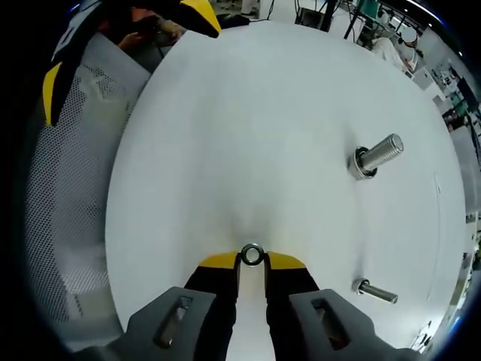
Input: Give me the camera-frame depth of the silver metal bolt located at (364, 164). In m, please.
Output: About 0.126 m.
